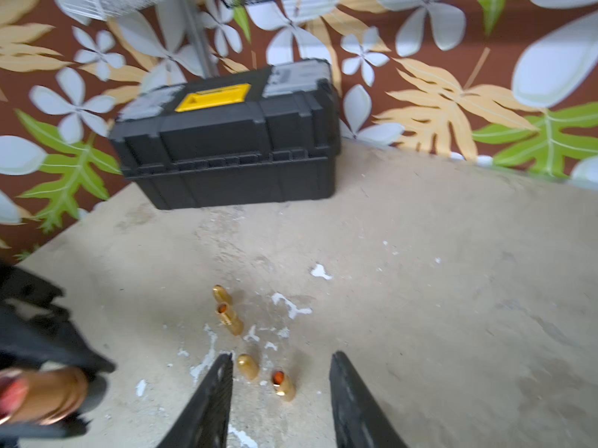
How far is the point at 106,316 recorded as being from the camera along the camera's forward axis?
0.38m

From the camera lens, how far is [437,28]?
433 mm

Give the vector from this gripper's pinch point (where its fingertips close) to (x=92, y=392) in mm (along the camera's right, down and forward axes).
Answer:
(-97, 29, 23)

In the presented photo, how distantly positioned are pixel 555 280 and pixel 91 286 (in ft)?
2.27

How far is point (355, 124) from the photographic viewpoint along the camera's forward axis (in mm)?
621

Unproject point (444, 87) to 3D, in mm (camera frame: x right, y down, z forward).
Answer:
(261, -232, 481)

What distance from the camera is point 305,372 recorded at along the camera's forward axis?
0.975 feet

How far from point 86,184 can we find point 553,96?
935 mm

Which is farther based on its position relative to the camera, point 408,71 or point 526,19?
point 408,71

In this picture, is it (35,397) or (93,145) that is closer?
(35,397)

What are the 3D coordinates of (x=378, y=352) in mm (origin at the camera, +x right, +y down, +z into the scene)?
(91, 140, 303)

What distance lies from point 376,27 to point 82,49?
24.00 inches

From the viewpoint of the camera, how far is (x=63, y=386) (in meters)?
0.10

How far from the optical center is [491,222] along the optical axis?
1.328ft

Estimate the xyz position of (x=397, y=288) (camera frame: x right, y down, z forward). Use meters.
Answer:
(0.131, 0.081, 0.352)

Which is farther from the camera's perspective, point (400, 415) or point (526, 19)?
point (526, 19)

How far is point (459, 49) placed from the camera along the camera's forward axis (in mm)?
436

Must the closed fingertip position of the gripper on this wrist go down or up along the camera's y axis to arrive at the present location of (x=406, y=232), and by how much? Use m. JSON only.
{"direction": "up", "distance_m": 0.038}

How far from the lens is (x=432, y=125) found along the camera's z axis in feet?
1.75

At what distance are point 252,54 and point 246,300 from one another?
60.0 centimetres

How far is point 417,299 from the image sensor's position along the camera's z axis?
0.34 m

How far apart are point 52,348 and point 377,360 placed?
0.29 m

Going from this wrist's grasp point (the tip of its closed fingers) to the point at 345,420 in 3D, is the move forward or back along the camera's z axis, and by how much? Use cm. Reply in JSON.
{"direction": "back", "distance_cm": 2.0}

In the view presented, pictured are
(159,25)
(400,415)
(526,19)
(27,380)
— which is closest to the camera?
(27,380)

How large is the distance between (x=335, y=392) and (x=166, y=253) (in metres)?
0.44

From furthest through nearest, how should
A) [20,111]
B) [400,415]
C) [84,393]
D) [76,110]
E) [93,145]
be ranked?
1. [93,145]
2. [76,110]
3. [20,111]
4. [400,415]
5. [84,393]

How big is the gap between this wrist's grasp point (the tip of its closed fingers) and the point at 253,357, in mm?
249
